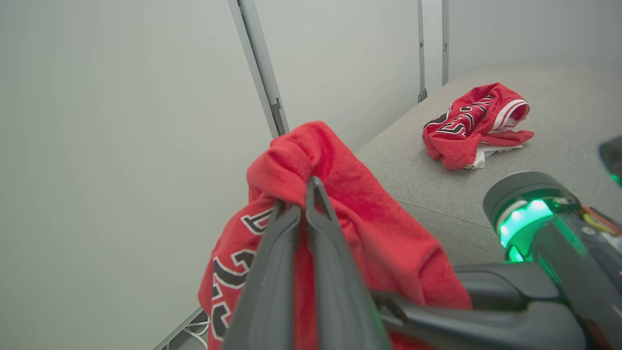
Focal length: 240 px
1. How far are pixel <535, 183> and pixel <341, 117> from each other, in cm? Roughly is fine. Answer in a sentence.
The distance of pixel <535, 183> from pixel <341, 117> is about 87 cm.
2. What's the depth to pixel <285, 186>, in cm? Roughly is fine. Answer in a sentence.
From the viewpoint of this photo, pixel <285, 186> is 9 cm away.
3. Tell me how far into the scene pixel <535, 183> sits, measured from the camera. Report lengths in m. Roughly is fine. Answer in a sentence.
Looking through the camera, pixel <535, 183> is about 0.12 m away.
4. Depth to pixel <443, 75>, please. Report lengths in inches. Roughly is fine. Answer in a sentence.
The depth of pixel <443, 75> is 54 in.
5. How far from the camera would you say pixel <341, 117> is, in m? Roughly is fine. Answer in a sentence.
From where the picture was taken, pixel <341, 117> is about 0.96 m away.
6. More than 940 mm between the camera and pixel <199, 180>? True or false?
false
